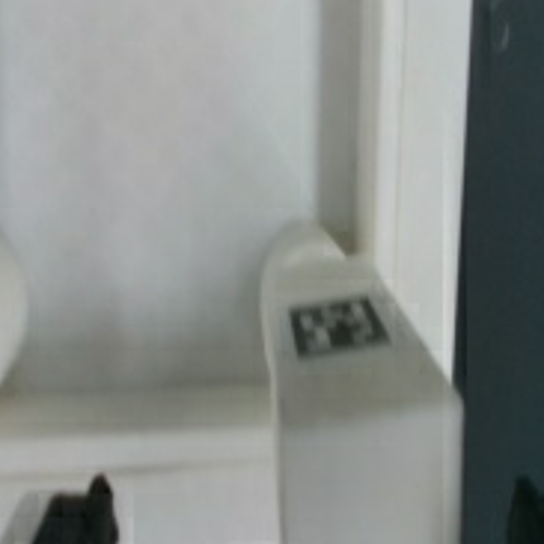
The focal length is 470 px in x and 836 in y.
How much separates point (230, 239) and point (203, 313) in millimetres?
18

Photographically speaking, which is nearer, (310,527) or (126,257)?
(310,527)

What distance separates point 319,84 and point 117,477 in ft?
0.330

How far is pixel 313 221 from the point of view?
0.172 m

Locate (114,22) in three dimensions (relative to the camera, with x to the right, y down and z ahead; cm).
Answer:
(-5.3, -4.7, 15.9)

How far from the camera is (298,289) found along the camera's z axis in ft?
0.412

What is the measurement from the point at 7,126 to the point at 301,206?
0.101 m

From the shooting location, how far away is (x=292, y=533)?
0.084 meters

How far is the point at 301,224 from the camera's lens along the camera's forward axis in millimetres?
169

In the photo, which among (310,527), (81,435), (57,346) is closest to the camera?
(310,527)

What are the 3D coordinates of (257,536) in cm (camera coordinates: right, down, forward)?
(-0.5, 5.0, 15.7)

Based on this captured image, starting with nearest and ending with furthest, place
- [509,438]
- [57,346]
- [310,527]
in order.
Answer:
[310,527] < [57,346] < [509,438]

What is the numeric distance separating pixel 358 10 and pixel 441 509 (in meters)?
0.110

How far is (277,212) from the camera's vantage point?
17.1cm

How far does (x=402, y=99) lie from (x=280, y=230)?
5.1cm

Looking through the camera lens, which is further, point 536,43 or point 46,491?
point 536,43

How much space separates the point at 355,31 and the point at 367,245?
4.3cm

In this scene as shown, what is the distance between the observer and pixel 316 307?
0.115 m

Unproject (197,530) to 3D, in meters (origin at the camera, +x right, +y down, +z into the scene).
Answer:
(-0.025, 0.048, 0.156)

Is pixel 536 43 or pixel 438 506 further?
pixel 536 43

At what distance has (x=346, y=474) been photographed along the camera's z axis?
0.083 metres

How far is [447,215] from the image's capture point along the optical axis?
0.150m

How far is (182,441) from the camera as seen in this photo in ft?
0.499
